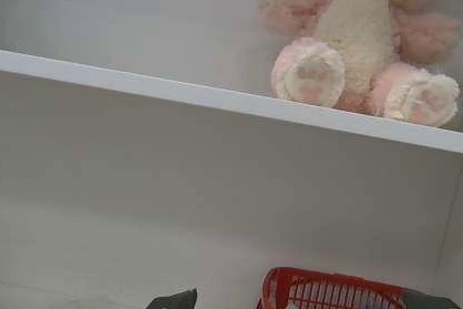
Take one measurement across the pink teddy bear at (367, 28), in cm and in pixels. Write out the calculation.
True span ≈ 21.9 cm
Endpoints: (271, 28), (459, 28)
Apparent span = 459 - 271 = 188 px
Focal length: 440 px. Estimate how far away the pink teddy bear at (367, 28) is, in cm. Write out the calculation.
Distance from the camera = focal length * true span / apparent span = 440 * 21.9 / 188 = 51.3 cm
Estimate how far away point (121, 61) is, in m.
0.63
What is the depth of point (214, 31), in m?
0.61
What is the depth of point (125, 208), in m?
0.66
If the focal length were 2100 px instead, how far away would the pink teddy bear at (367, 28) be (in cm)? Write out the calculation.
Distance from the camera = focal length * true span / apparent span = 2100 * 21.9 / 188 = 244.6 cm
